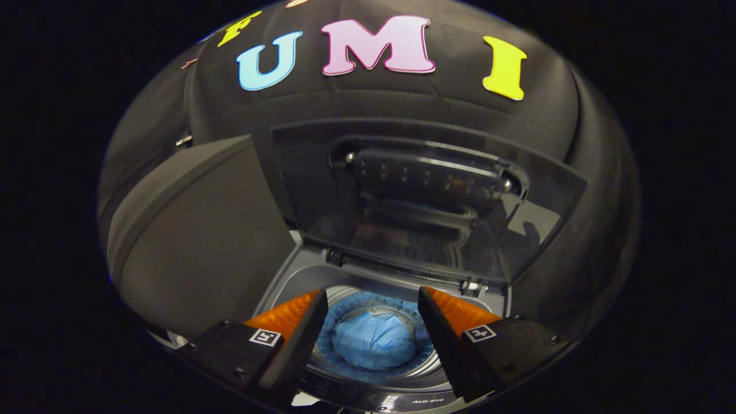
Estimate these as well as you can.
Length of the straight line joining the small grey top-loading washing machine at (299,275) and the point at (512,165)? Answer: 31.4 cm
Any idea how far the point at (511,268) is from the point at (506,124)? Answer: 52.6 cm
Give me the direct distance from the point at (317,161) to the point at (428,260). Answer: 20.0 cm
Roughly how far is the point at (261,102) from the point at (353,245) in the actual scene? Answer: 73.7 cm
